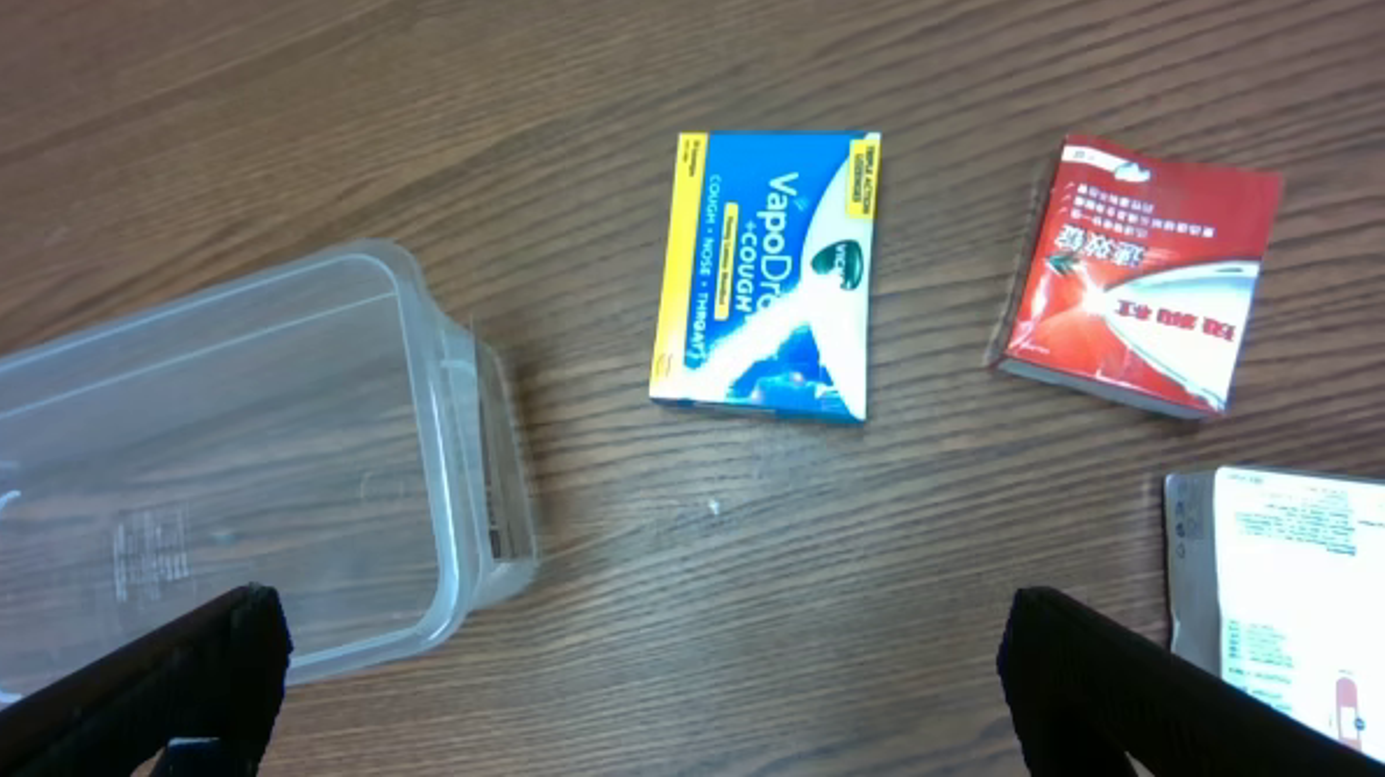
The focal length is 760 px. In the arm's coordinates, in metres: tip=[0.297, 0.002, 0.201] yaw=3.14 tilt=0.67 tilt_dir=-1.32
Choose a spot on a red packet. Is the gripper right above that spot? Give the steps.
Red packet: pixel (1123, 333)
Spot straight below the gripper: (742, 559)
Error right in the picture ≈ 0.134 m
Error up in the picture ≈ 0.077 m
Picture right, in the arm's axes = (cos(yaw), sin(yaw)) = (cos(3.14), sin(3.14)) = (-1.000, 0.002)
Picture up, in the arm's axes = (-sin(yaw), cos(yaw)) = (-0.002, -1.000)
Move = error right * picture right + error up * picture up = 0.134 * (-1.000, 0.002) + 0.077 * (-0.002, -1.000) = (-0.134, -0.077) m
New position = tip + move = (0.297, 0.002) + (-0.134, -0.077) = (0.163, -0.075) m
Length of the move = sqrt((-0.134)^2 + (-0.077)^2) = 0.155 m
Lined up (within 0.02 m)? 0.155 >= 0.02, so no
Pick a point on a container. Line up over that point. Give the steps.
Container: pixel (259, 436)
Spot straight below the gripper: (742, 559)
Error right in the picture ≈ -0.226 m
Error up in the picture ≈ 0.054 m
Picture right, in the arm's axes = (cos(yaw), sin(yaw)) = (cos(3.14), sin(3.14)) = (-1.000, 0.002)
Picture up, in the arm's axes = (-sin(yaw), cos(yaw)) = (-0.002, -1.000)
Move = error right * picture right + error up * picture up = -0.226 * (-1.000, 0.002) + 0.054 * (-0.002, -1.000) = (0.226, -0.054) m
New position = tip + move = (0.297, 0.002) + (0.226, -0.054) = (0.523, -0.052) m
Length of the move = sqrt(0.226^2 + (-0.054)^2) = 0.232 m
Lined up before moving (within 0.02 m)? 0.232 >= 0.02, so no
